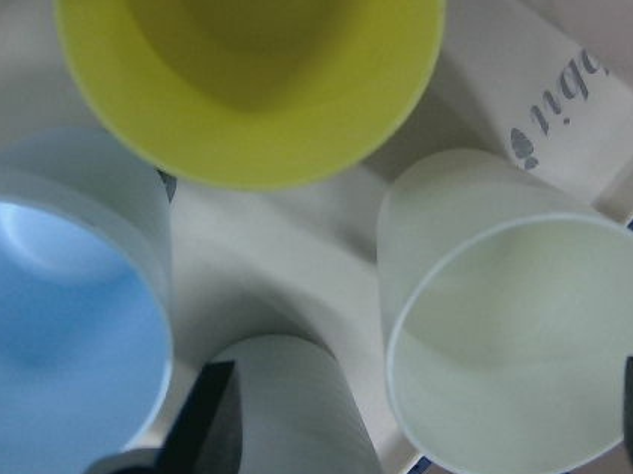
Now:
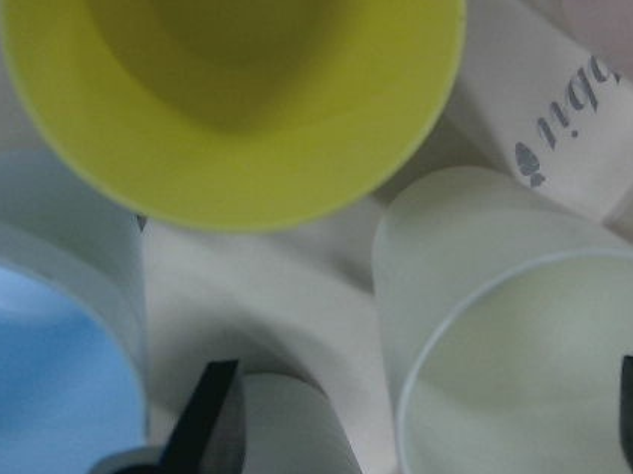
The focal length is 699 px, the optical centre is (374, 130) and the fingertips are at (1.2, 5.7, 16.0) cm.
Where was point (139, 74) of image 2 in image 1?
[170, 59]
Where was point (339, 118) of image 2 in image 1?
[341, 98]
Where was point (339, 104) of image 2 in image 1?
[342, 86]
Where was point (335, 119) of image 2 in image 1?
[337, 99]
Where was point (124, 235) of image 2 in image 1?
[154, 197]
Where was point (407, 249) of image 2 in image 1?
[402, 219]
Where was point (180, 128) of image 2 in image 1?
[203, 105]
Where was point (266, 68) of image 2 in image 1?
[281, 55]
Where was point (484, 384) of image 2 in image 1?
[471, 344]
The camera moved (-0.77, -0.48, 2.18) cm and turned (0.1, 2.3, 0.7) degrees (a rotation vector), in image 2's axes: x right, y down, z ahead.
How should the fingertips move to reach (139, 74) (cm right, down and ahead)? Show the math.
Same point in image 1: (170, 59)
Lens distortion: small
Corrected for the turn = (170, 59) rotated by (-0.1, -2.3, -0.7) degrees = (138, 62)
Disparity in y = 62 − 74 = -12 px
Pixels from centre = 62 − 130 = -68 px
Depth = (focal length × move down − pixels from centre × move ahead) ÷ disparity = (699 × (-0.48) − (-68) × 2.18) ÷ (-12) = (-335.52 − (-148.24)) ÷ (-12) = -187.28 ÷ (-12) = 15.6 cm
Right of the camera = (x − centre x) × depth ÷ focal length = (139 − 374) × 15.6 ÷ 699 = -5.2 cm
Down from the camera = (y − centre y) × depth ÷ focal length = (74 − 130) × 15.6 ÷ 699 = -1.2 cm
From the fingertips = (right, down, depth) − fingertips = (-5.2, -1.2, 15.6) − (1.2, 5.7, 16.0) = (-6.4, -6.9, -0.4) cm
Between the fingers? no
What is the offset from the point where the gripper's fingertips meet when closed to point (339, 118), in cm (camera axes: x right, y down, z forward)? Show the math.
Same point in image 1: (341, 98)
Lens distortion: small
Corrected for the turn = (341, 98) rotated by (-0.1, -2.3, -0.7) degrees = (312, 100)
Disparity in x = 312 − 339 = -27 px
Pixels from centre = 312 − 374 = -62 px
Depth = (focal length × move right − pixels from centre × move ahead) ÷ disparity = (699 × (-0.77) − (-62) × 2.18) ÷ (-27) = (-538.23 − (-135.16)) ÷ (-27) = -403.07 ÷ (-27) = 14.9 cm
Right of the camera = (x − centre x) × depth ÷ focal length = (339 − 374) × 14.9 ÷ 699 = -0.7 cm
Down from the camera = (y − centre y) × depth ÷ focal length = (118 − 130) × 14.9 ÷ 699 = -0.3 cm
From the fingertips = (right, down, depth) − fingertips = (-0.7, -0.3, 14.9) − (1.2, 5.7, 16.0) = (-1.9, -6.0, -1.1) cm
Between the fingers? no
